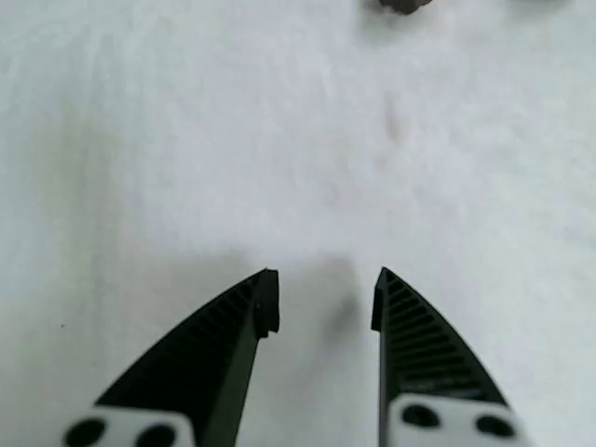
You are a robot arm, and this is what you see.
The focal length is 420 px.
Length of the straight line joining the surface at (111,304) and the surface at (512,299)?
Around 135mm

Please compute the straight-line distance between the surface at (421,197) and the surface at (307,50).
Around 66mm

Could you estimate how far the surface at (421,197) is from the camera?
Around 138mm

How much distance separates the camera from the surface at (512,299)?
Around 129mm

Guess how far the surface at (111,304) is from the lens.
Around 151mm

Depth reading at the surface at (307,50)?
Around 150mm

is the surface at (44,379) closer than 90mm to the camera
No

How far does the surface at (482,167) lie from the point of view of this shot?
Around 136mm

